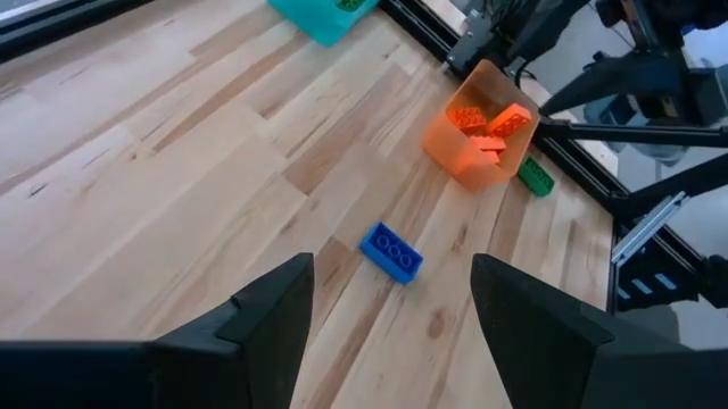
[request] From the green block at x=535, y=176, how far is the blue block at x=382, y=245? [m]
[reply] 0.319 meters
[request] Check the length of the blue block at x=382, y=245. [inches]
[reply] 2.7 inches
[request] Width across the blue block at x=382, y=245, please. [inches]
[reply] 1.5 inches
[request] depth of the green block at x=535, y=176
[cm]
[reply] 57.6 centimeters
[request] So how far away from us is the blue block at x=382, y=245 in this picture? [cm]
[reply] 39.5 centimeters
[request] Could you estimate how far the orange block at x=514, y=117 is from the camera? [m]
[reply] 0.550 meters
